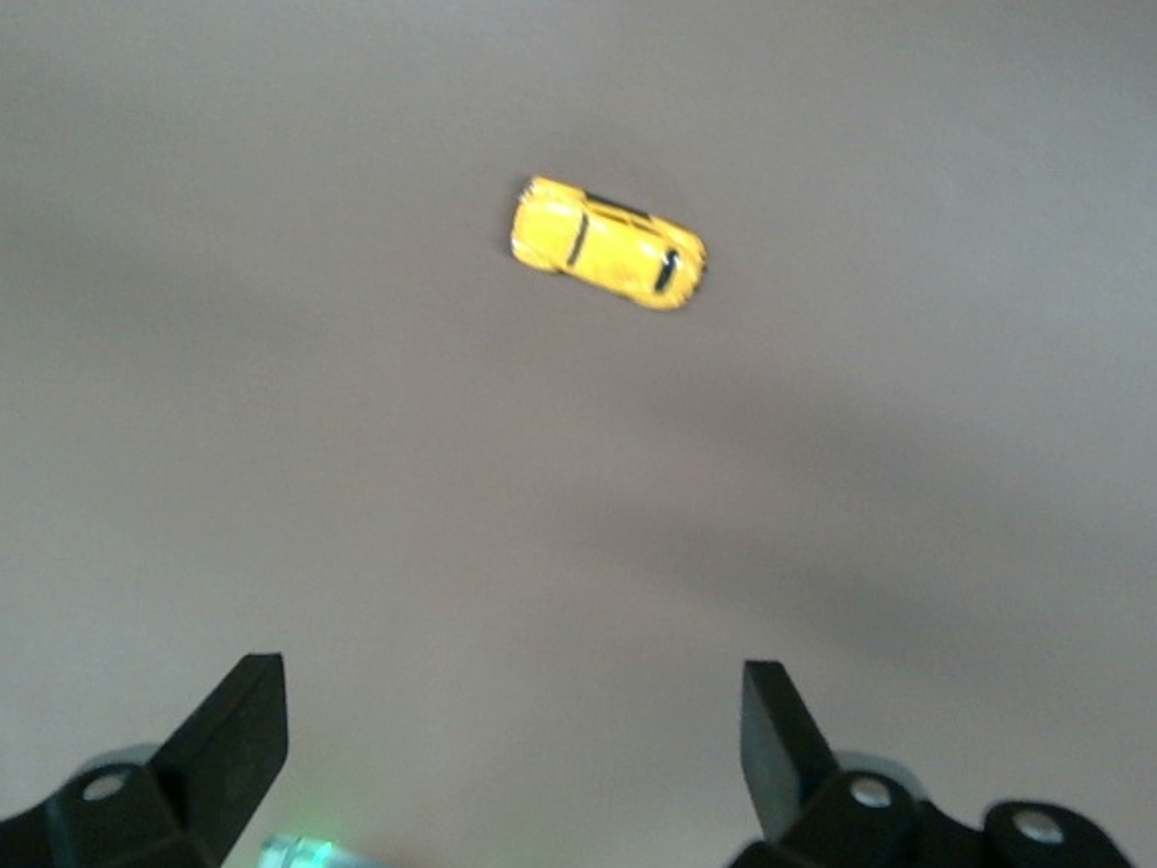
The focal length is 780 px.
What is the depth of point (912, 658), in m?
0.512
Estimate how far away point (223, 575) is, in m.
0.526
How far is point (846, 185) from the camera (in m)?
0.428
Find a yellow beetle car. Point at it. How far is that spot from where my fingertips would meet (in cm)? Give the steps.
Where the fingertips would meet: at (520, 676), depth ≈ 16.4 cm
Yellow beetle car: at (577, 234), depth ≈ 41.5 cm
Ahead = object depth - fingertip depth = 41.5 - 16.4 = 25.1 cm
Right of the fingertips ≈ 1.4 cm
Down from the fingertips ≈ -14.4 cm
Total distance = √(ahead² + right² + down²) = √(25.1² + 1.4² + (-14.4)²) = 29.0 cm
